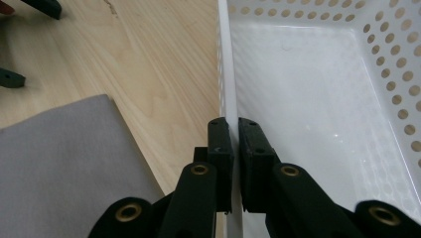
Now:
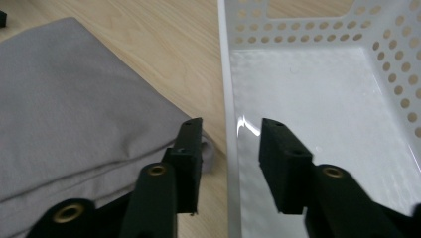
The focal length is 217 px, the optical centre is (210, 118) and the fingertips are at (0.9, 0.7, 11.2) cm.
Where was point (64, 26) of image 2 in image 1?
[98, 105]
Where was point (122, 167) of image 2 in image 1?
out of view
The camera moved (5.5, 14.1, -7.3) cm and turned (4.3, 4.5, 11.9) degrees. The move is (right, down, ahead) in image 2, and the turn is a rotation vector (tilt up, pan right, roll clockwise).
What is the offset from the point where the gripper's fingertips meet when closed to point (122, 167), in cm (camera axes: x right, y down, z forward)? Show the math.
Same point in image 1: out of view, so can't triangulate
Estimated depth ≈ 16.4 cm
Right of the camera = (x - centre x) × depth / focal length = (122 - 210) × 16.4 / 217 = -6.7 cm
Down from the camera = (y - centre y) × depth / focal length = (167 - 118) × 16.4 / 217 = 3.7 cm
From the fingertips = (right, down, depth) - fingertips = (-6.7, 3.7, 16.4) - (0.9, 0.7, 11.2) = (-7.6, 3.0, 5.2) cm
Between the fingers? no
